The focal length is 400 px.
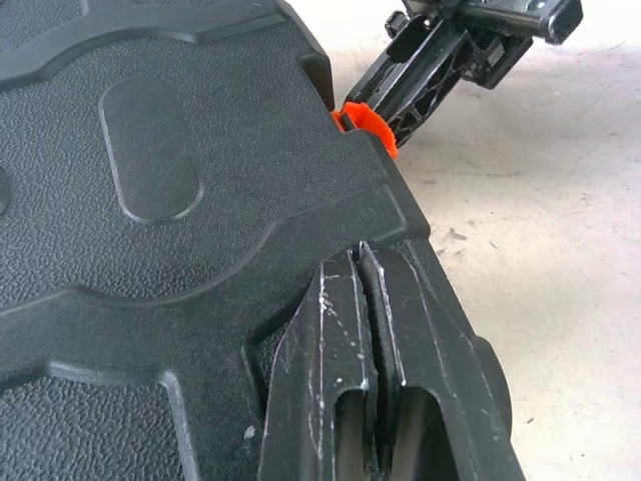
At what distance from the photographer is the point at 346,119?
0.436 feet

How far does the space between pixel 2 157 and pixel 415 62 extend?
148mm

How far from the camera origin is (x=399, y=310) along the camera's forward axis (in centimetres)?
7.0

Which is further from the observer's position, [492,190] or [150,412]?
[492,190]

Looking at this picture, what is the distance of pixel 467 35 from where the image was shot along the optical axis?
0.508 ft

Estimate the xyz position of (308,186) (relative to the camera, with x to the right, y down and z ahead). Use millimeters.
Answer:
(-4, -17, 125)

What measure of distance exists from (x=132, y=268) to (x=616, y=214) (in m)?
0.194

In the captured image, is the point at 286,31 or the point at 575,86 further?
the point at 575,86

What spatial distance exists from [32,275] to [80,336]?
2.8cm

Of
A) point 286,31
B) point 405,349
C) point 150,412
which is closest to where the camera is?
point 405,349

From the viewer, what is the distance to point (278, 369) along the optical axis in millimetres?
65

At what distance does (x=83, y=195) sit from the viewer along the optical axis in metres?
0.121

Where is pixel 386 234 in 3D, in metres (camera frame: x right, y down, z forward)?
(0.020, -0.002, 0.123)

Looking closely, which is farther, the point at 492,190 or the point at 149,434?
the point at 492,190

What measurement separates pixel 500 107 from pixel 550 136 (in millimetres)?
28

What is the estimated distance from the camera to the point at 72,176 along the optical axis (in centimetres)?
12.5

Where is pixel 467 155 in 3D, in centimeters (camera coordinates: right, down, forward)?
(6.8, -3.9, 18.5)

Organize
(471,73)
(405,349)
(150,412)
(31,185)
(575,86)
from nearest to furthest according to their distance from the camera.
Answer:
(405,349)
(150,412)
(31,185)
(471,73)
(575,86)

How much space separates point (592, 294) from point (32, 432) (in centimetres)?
18.3

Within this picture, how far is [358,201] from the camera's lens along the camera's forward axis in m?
0.127

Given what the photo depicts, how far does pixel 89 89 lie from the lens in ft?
0.480

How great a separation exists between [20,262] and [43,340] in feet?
0.096

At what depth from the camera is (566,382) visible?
5.39 inches
